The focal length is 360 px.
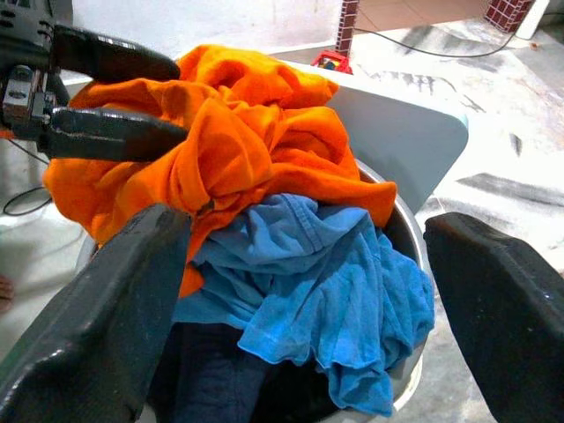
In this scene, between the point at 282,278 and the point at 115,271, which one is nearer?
the point at 115,271

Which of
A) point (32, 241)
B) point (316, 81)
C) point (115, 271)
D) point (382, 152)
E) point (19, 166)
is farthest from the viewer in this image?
point (19, 166)

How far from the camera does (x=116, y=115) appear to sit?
0.171 meters

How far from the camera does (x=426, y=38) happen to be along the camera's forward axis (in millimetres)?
1580

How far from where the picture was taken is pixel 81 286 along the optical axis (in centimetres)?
6.3

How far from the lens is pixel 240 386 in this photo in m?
0.252

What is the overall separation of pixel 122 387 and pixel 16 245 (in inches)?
45.32

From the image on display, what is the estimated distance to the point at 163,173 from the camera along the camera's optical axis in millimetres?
177

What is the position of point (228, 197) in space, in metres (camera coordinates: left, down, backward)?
(0.031, -0.007, -0.214)

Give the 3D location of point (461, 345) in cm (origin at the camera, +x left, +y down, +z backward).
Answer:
(-4.3, 3.3, -8.6)

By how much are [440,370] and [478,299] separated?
0.833m

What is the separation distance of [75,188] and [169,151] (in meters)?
0.085

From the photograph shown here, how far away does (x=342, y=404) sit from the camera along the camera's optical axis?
0.252 m

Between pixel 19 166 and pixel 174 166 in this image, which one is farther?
pixel 19 166

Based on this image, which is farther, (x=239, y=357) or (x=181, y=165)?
(x=239, y=357)

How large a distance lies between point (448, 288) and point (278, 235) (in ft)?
0.528

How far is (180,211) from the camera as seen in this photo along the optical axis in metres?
0.093

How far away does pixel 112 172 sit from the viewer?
0.717ft

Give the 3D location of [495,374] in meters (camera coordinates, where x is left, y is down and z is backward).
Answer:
(-0.044, 0.033, -0.073)

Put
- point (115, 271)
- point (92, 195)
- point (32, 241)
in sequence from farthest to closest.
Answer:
point (32, 241) > point (92, 195) > point (115, 271)

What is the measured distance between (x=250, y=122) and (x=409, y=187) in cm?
27.6

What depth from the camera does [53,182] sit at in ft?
0.764

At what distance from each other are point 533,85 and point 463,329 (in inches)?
66.96
